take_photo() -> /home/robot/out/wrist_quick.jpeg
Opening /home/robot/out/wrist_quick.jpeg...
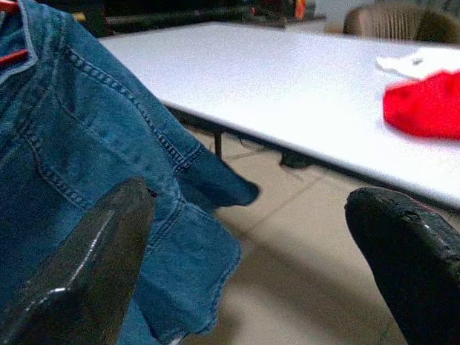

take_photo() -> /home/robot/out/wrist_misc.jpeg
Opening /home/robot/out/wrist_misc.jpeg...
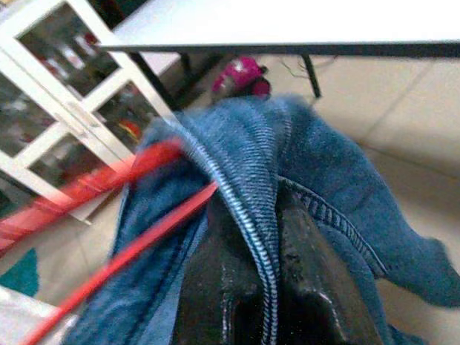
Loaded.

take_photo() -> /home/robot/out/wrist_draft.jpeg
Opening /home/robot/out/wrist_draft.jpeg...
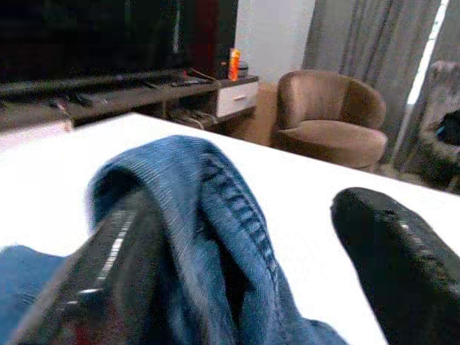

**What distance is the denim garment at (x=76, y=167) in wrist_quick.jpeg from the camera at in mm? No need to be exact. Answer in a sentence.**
The denim garment at (x=76, y=167) in wrist_quick.jpeg lies at roughly 225mm from the camera.

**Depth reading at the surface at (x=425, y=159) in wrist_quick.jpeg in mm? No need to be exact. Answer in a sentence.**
The photo places the surface at (x=425, y=159) in wrist_quick.jpeg at a depth of 269mm.

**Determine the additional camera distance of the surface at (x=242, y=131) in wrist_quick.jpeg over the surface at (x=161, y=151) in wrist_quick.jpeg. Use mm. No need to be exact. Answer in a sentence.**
The distance from the camera to the surface at (x=242, y=131) in wrist_quick.jpeg exceeds that to the surface at (x=161, y=151) in wrist_quick.jpeg by 60mm.

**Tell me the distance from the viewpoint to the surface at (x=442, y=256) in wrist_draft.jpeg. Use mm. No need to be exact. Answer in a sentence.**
The surface at (x=442, y=256) in wrist_draft.jpeg has a depth from the camera of 65mm.

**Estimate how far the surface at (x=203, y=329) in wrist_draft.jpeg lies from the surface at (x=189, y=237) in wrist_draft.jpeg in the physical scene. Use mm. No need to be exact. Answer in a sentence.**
As the crow flies, the surface at (x=189, y=237) in wrist_draft.jpeg to the surface at (x=203, y=329) in wrist_draft.jpeg is 30mm.

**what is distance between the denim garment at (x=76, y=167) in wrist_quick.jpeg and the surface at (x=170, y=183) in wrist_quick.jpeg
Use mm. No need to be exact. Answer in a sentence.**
In the real scene, the denim garment at (x=76, y=167) in wrist_quick.jpeg and the surface at (x=170, y=183) in wrist_quick.jpeg are separated by 82mm, point to point.

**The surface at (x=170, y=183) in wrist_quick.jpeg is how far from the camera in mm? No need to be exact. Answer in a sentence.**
The distance from the camera to the surface at (x=170, y=183) in wrist_quick.jpeg comes out to 278mm.

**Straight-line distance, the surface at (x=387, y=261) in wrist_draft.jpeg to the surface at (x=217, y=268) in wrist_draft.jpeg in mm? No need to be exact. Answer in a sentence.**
The surface at (x=217, y=268) in wrist_draft.jpeg lies at a distance from the surface at (x=387, y=261) in wrist_draft.jpeg of about 58mm.

